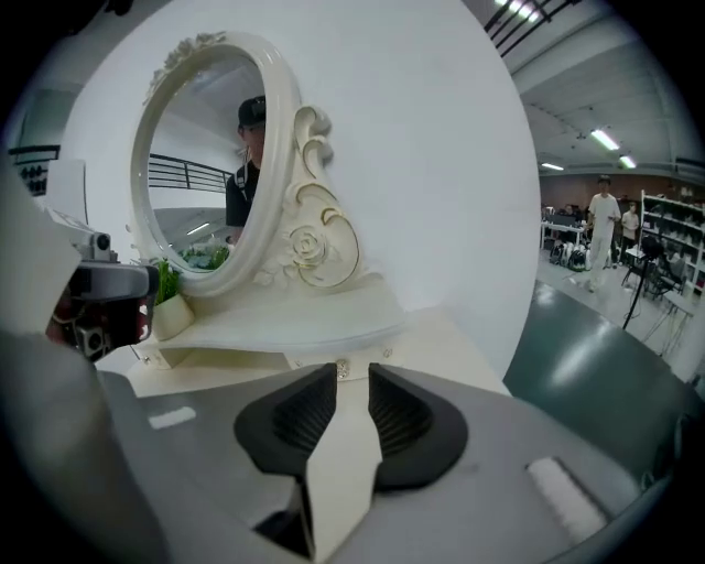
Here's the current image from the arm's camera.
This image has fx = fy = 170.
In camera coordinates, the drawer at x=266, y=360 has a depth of 291 mm.
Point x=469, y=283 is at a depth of 323 mm.
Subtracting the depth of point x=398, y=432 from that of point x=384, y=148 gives 156 mm.
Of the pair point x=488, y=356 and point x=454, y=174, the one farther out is point x=488, y=356.
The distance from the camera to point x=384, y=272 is 304 mm.
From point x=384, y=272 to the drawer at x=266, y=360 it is 290 mm.
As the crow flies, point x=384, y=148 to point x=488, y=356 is 616 mm.
